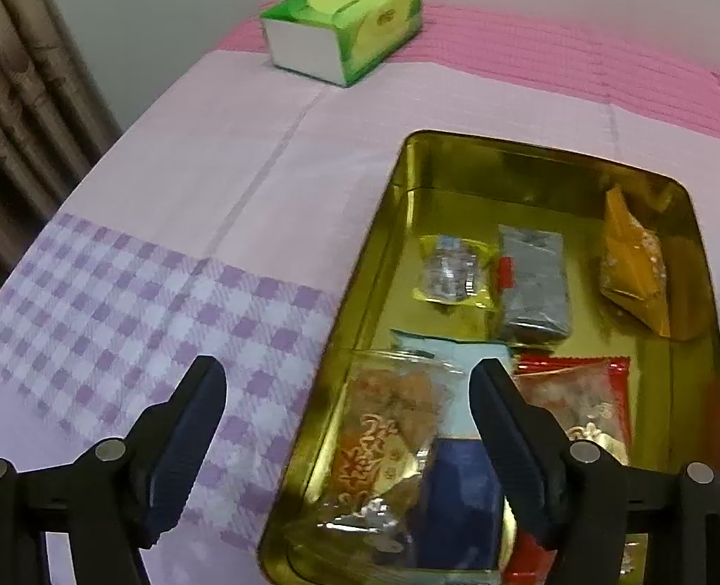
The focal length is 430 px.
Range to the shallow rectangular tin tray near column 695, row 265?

The shallow rectangular tin tray near column 695, row 265 sits 18.0 centimetres from the camera.

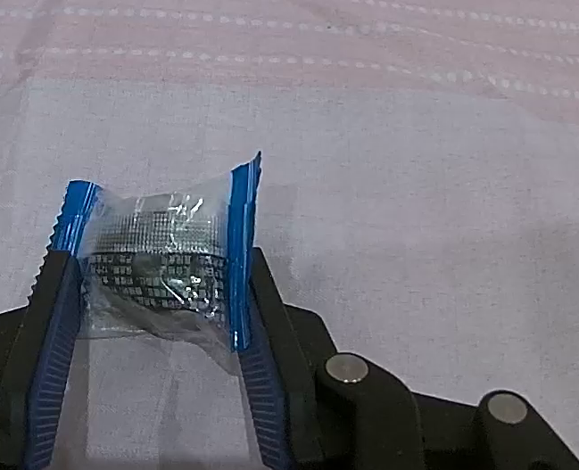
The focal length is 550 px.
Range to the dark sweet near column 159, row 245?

The dark sweet near column 159, row 245 sits 11.1 centimetres from the camera.

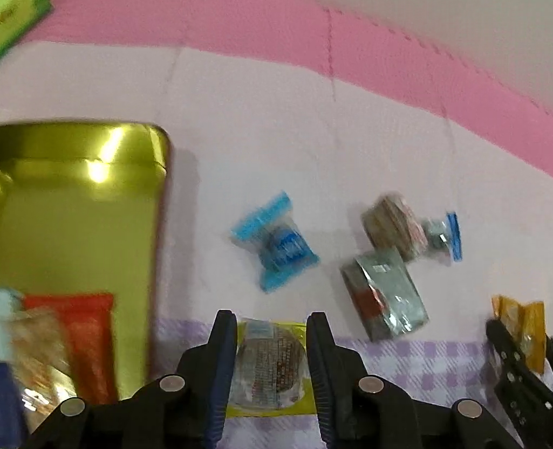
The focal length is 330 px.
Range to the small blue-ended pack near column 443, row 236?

The small blue-ended pack near column 443, row 236 sits 24.9 centimetres from the camera.

